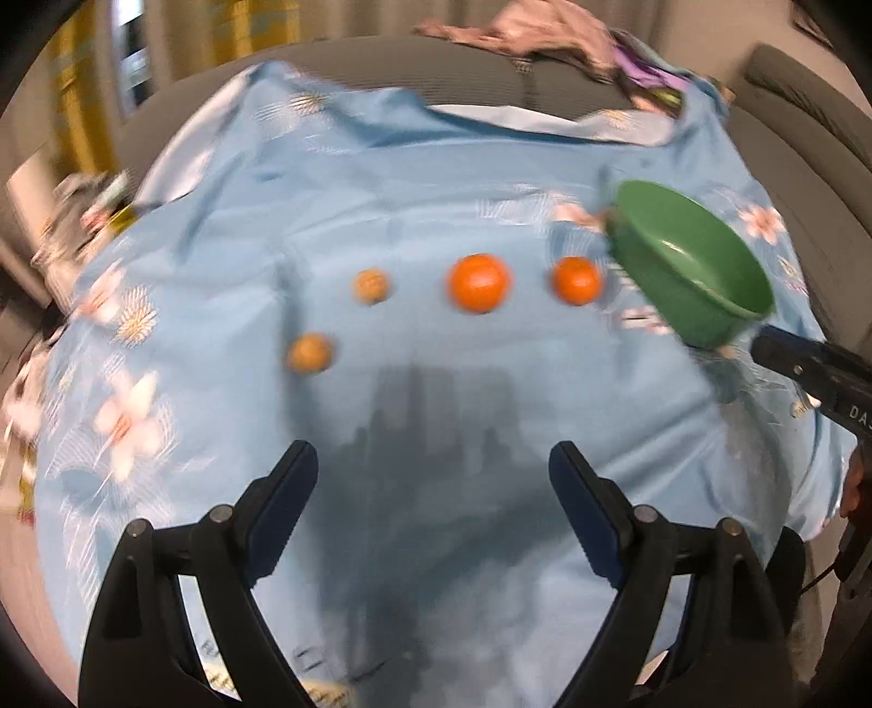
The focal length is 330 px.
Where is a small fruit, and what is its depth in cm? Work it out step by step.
Location: (479, 281)
Edge pixels: (456, 305), (501, 260)
Span in pixels = sqrt((501 - 456)^2 + (305 - 260)^2) = 64 px
True span ≈ 4.8 cm
Depth = focal length * true span / span in pixels = 330 * 4.8 / 64 = 24.8 cm
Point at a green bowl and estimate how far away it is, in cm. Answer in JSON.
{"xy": [667, 269], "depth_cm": 20.6}
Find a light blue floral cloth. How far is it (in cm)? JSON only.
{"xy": [434, 576], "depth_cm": 14.7}
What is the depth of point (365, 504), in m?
0.171
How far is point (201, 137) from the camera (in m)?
0.336
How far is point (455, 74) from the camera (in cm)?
42.2
